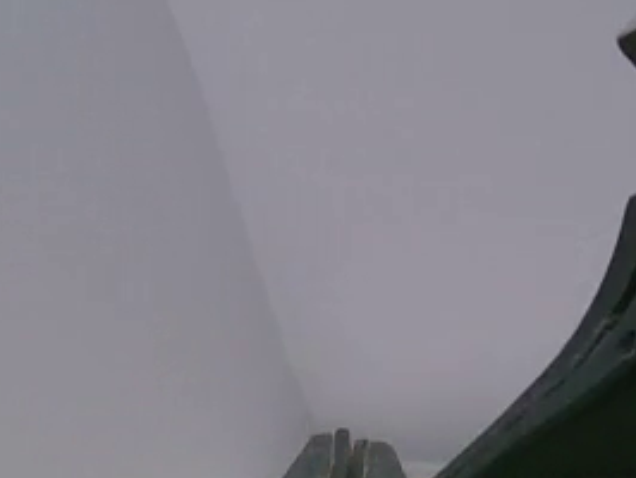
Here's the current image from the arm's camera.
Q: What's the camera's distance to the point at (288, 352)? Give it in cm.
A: 81.9 centimeters
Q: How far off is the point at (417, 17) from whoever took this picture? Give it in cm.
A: 63.9 centimeters
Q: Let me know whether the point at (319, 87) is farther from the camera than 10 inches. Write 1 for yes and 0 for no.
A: 1
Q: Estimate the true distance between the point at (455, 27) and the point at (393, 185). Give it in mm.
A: 128 millimeters
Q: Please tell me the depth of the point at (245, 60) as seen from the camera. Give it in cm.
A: 69.9 centimeters
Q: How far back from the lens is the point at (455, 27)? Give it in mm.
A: 632 millimeters
